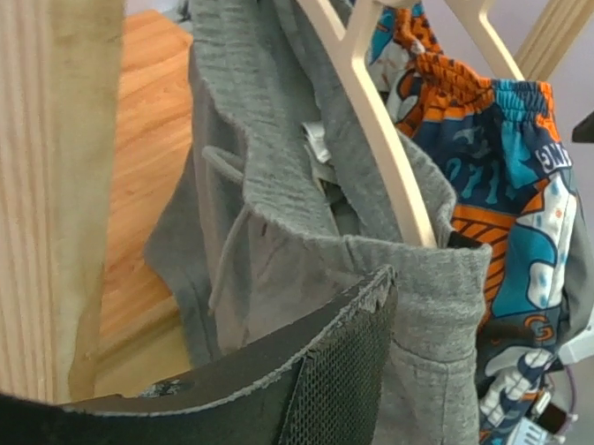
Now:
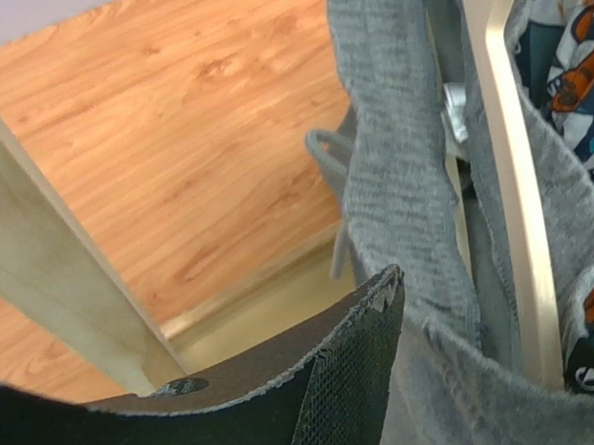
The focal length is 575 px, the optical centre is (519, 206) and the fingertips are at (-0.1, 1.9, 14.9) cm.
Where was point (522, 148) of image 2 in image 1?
[393, 136]
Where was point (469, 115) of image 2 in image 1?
[330, 138]
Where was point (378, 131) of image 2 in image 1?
[263, 146]
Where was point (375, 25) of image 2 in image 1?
[240, 77]
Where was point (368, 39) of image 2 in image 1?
[237, 87]
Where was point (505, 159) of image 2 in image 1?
[381, 145]
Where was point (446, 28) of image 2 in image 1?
[294, 85]
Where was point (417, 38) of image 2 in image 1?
[276, 88]
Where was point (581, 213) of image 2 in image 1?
[430, 183]
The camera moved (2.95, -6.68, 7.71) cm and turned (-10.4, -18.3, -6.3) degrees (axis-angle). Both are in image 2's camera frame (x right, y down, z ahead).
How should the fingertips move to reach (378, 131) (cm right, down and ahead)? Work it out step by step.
Match in image 1: (263, 146)
Lens distortion: small
With the camera's turn undone = (263, 146) rotated by (10.4, 18.3, 6.3) degrees = (469, 29)
Parallax in y = 29 - 131 = -102 px
Pixels from centre = 29 - 206 = -177 px
Depth = (focal length * move down - pixels from centre * move ahead) / parallax = (575 * (-6.68) - (-177) * 7.71) / (-102) = (-3841 - (-1364.67)) / (-102) = -2476.33 / (-102) = 24.3 cm
Right of the camera = (x - centre x) * depth / focal length = (378 - 519) * 24.3 / 575 = -6.0 cm
Down from the camera = (y - centre y) * depth / focal length = (131 - 206) * 24.3 / 575 = -3.2 cm
From the fingertips = (right, down, depth) - fingertips = (-6.0, -3.2, 24.3) - (-0.1, 1.9, 14.9) = (-5.9, -5.1, 9.4) cm
Is that point where the fingertips would close? no
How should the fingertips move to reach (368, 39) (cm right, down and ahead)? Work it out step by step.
Match in image 1: (237, 87)
Lens distortion: small
With the camera's turn undone = (237, 87) rotated by (10.4, 18.3, 6.3) degrees = (450, -31)
Parallax in x = 450 - 368 = 82 px
Pixels from centre = 450 - 519 = -69 px
Depth = (focal length * move right - pixels from centre * move ahead) / parallax = (575 * 2.95 - (-69) * 7.71) / 82 = (1696.25 - (-531.99)) / 82 = 2228.24 / 82 = 27.2 cm
Right of the camera = (x - centre x) * depth / focal length = (368 - 519) * 27.2 / 575 = -7.1 cm
Down from the camera = (y - centre y) * depth / focal length = (39 - 206) * 27.2 / 575 = -7.9 cm
From the fingertips = (right, down, depth) - fingertips = (-7.1, -7.9, 27.2) - (-0.1, 1.9, 14.9) = (-7.0, -9.8, 12.3) cm
Is that point where the fingertips would close? no
